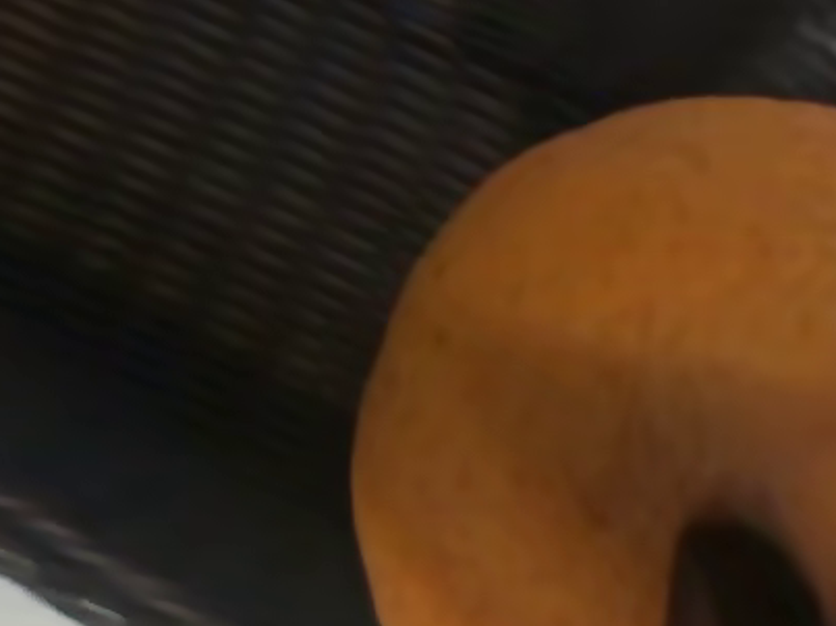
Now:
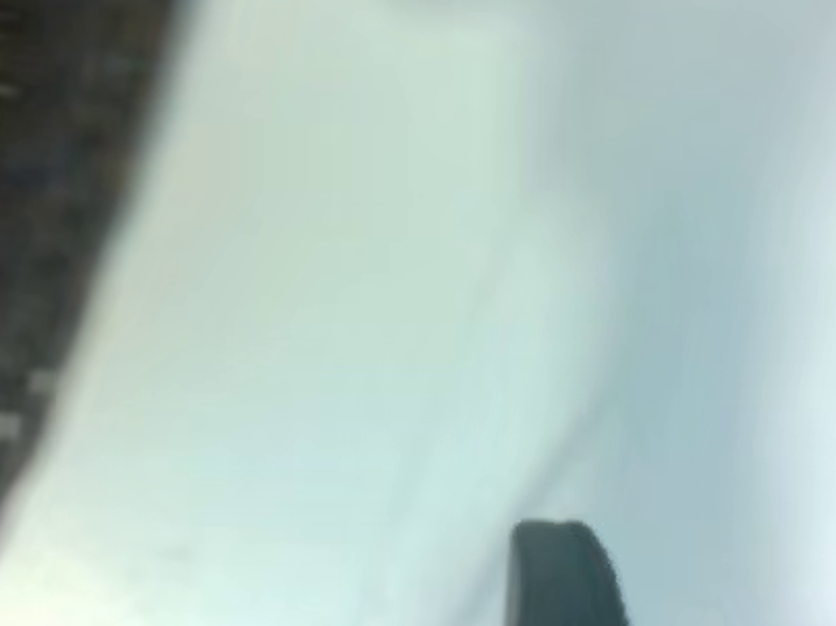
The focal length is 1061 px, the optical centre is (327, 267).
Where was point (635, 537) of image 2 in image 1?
out of view
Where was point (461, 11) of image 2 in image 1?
out of view
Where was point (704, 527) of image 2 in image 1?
out of view
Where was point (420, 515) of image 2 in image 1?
out of view
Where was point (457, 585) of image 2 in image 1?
out of view
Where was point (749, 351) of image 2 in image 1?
out of view
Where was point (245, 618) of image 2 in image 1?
out of view
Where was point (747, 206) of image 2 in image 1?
out of view
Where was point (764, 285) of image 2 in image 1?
out of view
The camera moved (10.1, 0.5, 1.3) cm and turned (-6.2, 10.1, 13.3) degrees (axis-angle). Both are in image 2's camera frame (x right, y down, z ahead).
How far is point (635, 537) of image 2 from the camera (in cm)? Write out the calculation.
Same point in image 1: out of view, so can't triangulate
Estimated depth ≈ 35.9 cm
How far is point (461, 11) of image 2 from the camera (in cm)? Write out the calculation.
Same point in image 1: out of view, so can't triangulate
Estimated depth ≈ 33.5 cm
